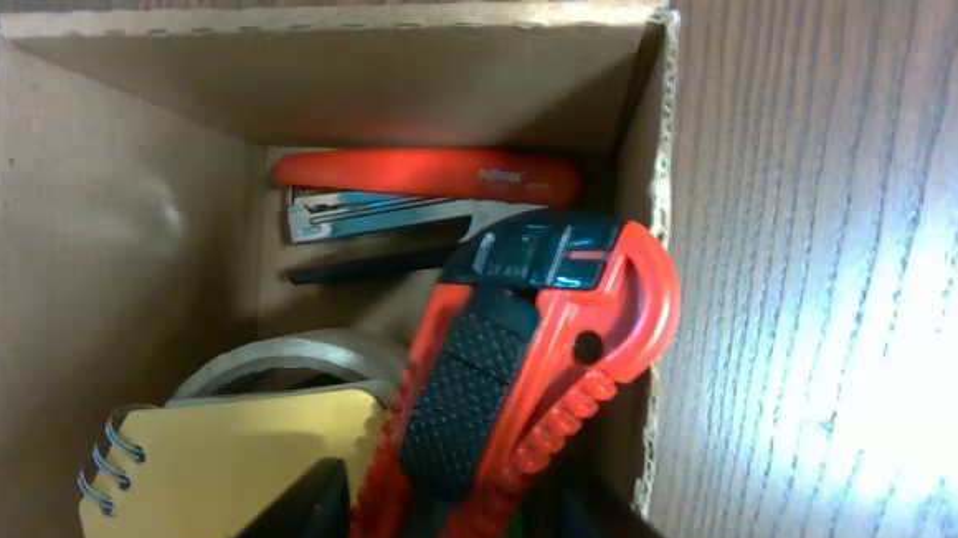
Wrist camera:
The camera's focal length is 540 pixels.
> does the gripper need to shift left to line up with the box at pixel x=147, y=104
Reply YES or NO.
YES
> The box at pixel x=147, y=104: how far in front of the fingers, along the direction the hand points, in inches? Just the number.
3.5
